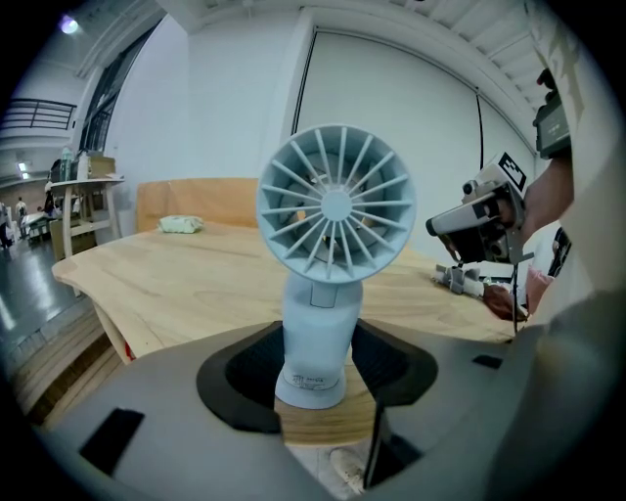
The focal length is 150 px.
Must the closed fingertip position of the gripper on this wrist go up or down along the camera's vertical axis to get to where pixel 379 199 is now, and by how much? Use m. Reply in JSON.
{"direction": "up", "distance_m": 0.080}

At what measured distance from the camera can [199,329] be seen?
0.14 m

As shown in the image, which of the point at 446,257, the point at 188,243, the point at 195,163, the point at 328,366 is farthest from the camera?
the point at 446,257

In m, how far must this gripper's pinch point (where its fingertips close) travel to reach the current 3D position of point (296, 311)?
0.04

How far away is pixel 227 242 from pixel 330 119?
3.481ft

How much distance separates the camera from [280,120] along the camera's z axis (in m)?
0.67

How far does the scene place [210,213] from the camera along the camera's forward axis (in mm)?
766

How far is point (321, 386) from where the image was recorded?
89mm

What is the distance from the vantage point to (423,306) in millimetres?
244

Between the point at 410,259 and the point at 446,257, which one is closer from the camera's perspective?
the point at 410,259

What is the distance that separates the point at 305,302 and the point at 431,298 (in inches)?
13.43

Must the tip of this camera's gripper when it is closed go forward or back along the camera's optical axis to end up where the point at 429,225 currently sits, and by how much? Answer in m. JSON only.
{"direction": "forward", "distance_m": 0.050}

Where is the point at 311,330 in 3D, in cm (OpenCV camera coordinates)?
(-0.2, 4.7, 8.0)

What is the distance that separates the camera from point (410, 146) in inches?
34.52

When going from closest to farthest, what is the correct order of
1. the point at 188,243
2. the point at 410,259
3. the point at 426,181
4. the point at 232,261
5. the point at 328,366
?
1. the point at 328,366
2. the point at 232,261
3. the point at 188,243
4. the point at 410,259
5. the point at 426,181

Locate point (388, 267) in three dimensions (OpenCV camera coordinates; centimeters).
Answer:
(23.7, 6.0, 44.0)

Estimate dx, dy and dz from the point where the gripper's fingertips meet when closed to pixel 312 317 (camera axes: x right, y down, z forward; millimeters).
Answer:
(-9, -15, -31)

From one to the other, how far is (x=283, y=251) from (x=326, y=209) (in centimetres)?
2.8

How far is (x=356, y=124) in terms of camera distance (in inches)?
33.75

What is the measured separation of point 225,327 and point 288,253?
0.16 m

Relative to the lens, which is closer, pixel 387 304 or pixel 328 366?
pixel 328 366

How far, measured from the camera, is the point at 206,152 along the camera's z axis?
71.6 cm

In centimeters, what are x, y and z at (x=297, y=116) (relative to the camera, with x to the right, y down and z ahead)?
(-11.8, -94.7, 84.9)

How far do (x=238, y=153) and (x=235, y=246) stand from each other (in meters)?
0.65

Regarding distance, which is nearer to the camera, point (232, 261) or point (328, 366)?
point (328, 366)

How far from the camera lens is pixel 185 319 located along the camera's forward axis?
0.474ft

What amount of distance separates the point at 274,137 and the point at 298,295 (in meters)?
0.92
